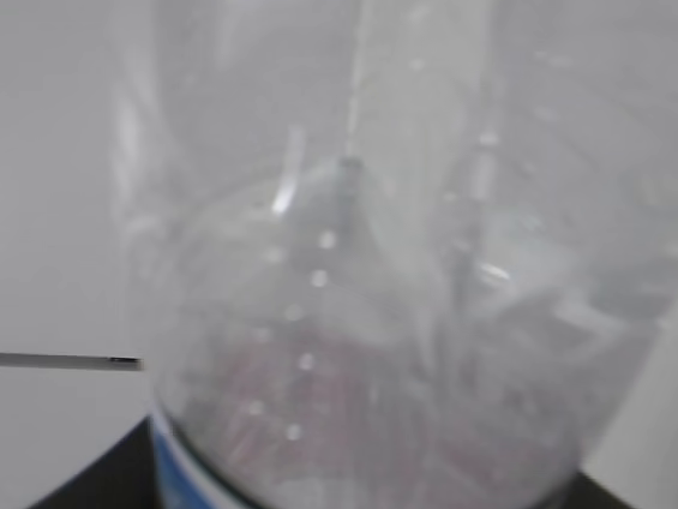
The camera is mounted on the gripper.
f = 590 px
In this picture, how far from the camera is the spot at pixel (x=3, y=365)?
16 in
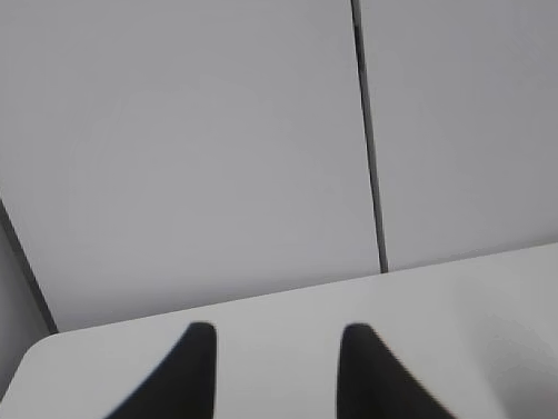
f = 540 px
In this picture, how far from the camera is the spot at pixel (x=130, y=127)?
23 in
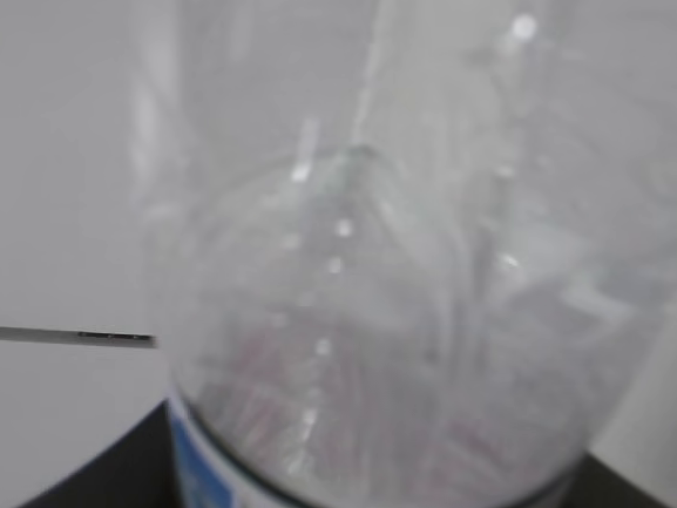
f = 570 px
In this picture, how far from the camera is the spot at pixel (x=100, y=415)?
16 in
